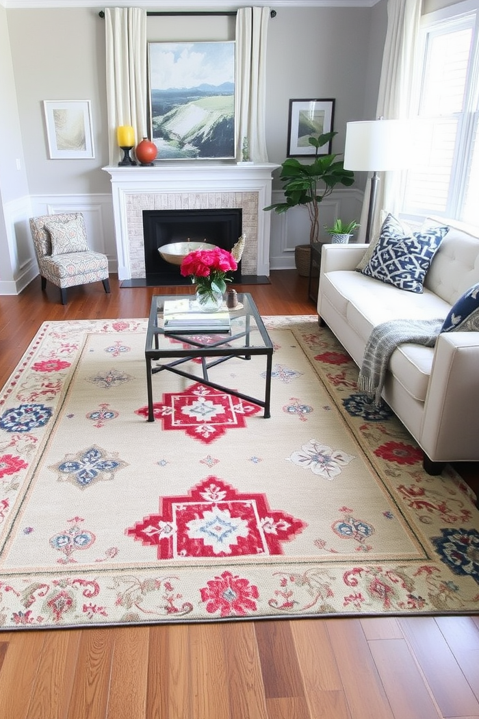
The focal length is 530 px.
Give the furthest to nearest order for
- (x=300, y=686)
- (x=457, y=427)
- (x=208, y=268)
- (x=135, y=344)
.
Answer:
(x=135, y=344), (x=208, y=268), (x=457, y=427), (x=300, y=686)

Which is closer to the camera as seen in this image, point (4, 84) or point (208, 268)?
point (208, 268)

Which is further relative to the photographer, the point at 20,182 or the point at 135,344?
the point at 20,182

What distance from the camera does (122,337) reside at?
13.5 feet

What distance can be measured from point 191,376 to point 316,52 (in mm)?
4022

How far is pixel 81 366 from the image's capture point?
11.9ft

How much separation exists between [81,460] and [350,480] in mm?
1305

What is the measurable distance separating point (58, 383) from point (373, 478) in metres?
2.03

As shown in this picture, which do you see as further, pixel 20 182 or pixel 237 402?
pixel 20 182

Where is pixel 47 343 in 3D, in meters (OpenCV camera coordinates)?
(-1.49, -0.13, 4.02)

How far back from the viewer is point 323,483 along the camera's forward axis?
251cm

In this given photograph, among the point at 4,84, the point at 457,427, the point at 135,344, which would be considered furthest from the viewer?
the point at 4,84

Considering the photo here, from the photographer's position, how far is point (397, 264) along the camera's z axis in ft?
12.3

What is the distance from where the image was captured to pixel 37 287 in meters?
5.47

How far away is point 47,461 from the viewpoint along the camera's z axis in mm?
2613

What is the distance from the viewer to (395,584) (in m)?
2.00

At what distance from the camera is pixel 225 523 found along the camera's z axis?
2.25m

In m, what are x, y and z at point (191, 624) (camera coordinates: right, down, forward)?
(-0.16, 0.88, 1.82)

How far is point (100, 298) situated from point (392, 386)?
315cm

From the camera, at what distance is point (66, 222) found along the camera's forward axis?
5127 mm

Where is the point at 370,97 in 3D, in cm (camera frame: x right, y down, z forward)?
(132, -266, 534)

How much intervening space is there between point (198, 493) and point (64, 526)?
586 mm

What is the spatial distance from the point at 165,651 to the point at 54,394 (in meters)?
1.92
